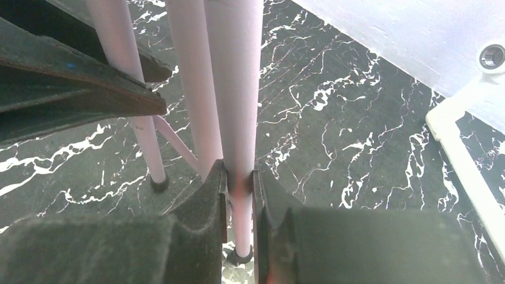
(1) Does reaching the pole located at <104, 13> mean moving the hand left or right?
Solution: Left.
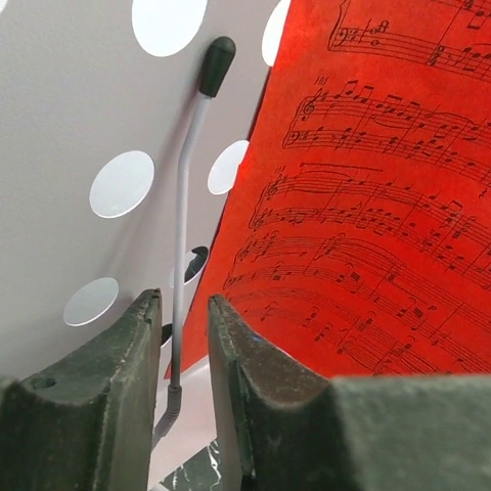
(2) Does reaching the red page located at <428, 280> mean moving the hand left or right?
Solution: Right.
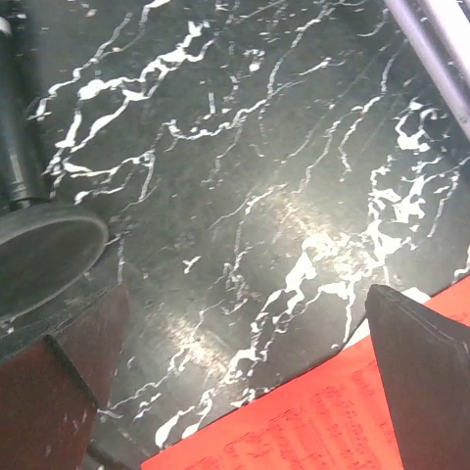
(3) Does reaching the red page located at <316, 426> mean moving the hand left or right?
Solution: Right.
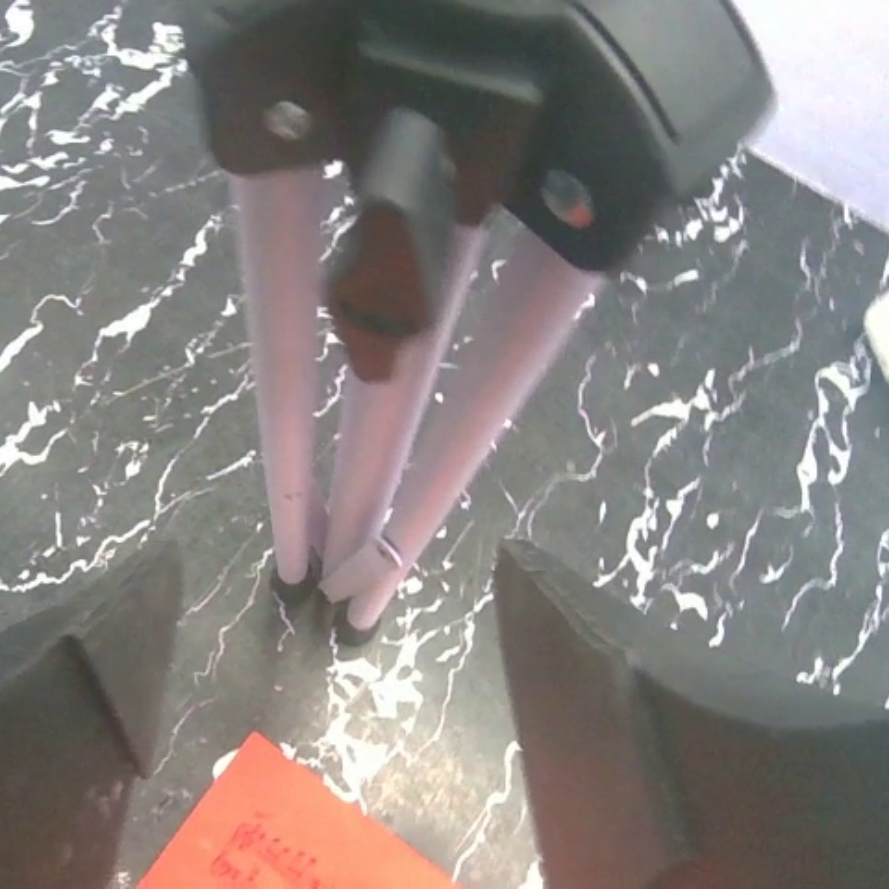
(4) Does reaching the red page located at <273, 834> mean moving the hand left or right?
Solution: Left.
